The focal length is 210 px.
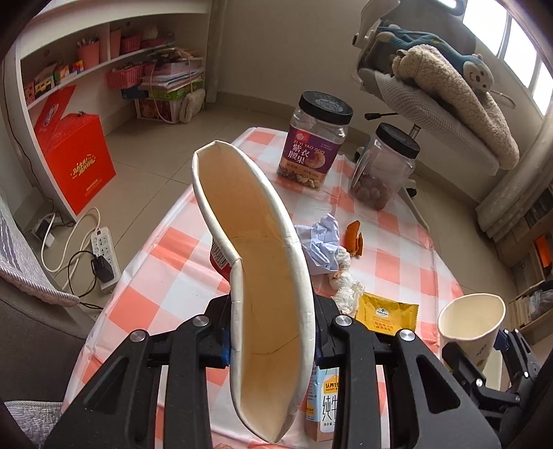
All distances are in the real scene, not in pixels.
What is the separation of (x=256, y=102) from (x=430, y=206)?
117.8cm

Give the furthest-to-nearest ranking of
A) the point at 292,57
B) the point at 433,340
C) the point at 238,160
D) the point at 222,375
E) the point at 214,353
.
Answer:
the point at 292,57
the point at 433,340
the point at 222,375
the point at 238,160
the point at 214,353

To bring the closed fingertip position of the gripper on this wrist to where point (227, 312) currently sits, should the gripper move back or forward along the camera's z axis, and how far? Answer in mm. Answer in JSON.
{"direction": "back", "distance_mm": 48}

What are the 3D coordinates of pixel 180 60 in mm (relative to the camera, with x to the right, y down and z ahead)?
(-444, -814, 720)

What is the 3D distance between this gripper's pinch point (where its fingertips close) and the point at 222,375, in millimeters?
161

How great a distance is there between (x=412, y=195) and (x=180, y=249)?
3.586 feet

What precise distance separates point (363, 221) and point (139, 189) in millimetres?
742

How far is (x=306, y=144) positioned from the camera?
337 millimetres

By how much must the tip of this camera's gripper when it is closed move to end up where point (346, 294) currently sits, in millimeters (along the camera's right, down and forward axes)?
(95, 49, 120)

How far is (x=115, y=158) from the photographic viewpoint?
0.76 metres

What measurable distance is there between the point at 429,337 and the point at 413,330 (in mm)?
56

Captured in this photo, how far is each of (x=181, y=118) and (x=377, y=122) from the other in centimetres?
110.1

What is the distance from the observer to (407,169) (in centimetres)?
32.1

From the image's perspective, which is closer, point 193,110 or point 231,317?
point 231,317

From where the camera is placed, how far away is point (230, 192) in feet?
0.35

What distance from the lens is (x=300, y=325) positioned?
6.6cm

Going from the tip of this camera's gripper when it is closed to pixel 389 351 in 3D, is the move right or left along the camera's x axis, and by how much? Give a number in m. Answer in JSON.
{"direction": "right", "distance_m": 0.044}

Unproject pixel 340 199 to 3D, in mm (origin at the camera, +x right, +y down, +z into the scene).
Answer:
(133, -57, 399)

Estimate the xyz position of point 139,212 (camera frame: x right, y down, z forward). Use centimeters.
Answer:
(-44.5, -5.4, 61.5)

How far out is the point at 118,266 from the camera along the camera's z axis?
1.571 ft

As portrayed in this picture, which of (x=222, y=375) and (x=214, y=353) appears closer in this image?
(x=214, y=353)

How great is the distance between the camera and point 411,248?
1.190ft

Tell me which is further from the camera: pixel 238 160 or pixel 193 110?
pixel 193 110

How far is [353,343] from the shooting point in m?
0.06

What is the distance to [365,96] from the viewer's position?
0.92 meters

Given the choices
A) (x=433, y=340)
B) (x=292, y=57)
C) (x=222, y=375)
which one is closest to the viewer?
(x=222, y=375)

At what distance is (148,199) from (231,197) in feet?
2.26
